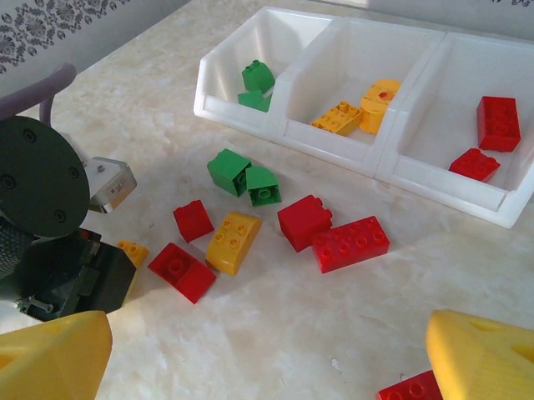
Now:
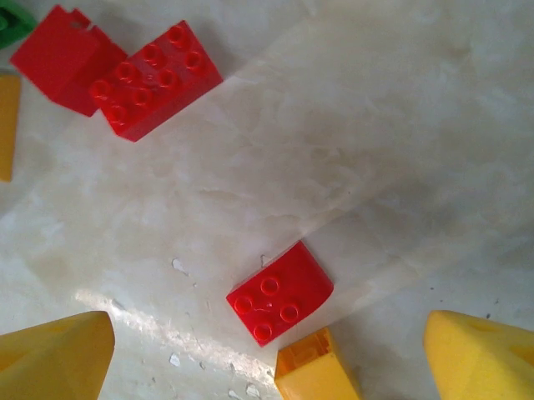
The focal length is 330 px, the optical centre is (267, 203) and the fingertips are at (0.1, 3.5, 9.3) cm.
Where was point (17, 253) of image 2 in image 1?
[221, 322]
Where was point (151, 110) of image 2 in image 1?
[347, 256]
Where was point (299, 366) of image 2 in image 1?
out of view
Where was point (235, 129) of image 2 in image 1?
[391, 282]
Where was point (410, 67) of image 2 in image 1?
[515, 274]
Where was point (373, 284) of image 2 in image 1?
out of view
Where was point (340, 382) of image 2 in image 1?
out of view
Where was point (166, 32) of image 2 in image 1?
[363, 219]
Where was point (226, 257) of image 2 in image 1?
[373, 368]
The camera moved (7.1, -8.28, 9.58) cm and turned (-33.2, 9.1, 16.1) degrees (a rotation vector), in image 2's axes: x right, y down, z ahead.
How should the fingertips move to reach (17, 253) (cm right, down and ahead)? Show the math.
Same point in image 1: (221, 322)
Lens distortion: small
Without the rotation = (221, 322) rotated by (33.2, -9.1, -16.1) degrees = (176, 143)
Shift in x = 176 - 17 = 159 px
Pixels from centre = 176 - 267 = -91 px
Depth = (focal length * move right - pixels from centre * move ahead) / shift = (330 * 7.1 - (-91) * 9.58) / 159 = (2343 - (-871.78)) / 159 = 3214.78 / 159 = 20.2 cm
Right of the camera ~ -15.5 cm
Down from the camera ~ 3.1 cm
From the fingertips = (right, down, depth) - fingertips = (-15.5, 3.1, 20.2) - (0.1, 3.5, 9.3) = (-15.6, -0.4, 10.9) cm
Between the fingers? no
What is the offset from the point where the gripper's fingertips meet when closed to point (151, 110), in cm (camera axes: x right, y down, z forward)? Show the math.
Same point in image 1: (347, 256)
Lens distortion: small
Without the rotation = (347, 256) rotated by (33.2, -9.1, -16.1) degrees = (281, 40)
Shift in x = 281 - 151 = 130 px
Pixels from centre = 281 - 267 = 14 px
Depth = (focal length * move right - pixels from centre * move ahead) / shift = (330 * 7.1 - 14 * 9.58) / 130 = (2343 - 134.12) / 130 = 2208.88 / 130 = 17.0 cm
Right of the camera = (x - centre x) * depth / focal length = (151 - 267) * 17.0 / 330 = -6.0 cm
Down from the camera = (y - centre y) * depth / focal length = (110 - 203) * 17.0 / 330 = -4.8 cm
From the fingertips = (right, down, depth) - fingertips = (-6.0, -4.8, 17.0) - (0.1, 3.5, 9.3) = (-6.1, -8.3, 7.7) cm
Between the fingers? no
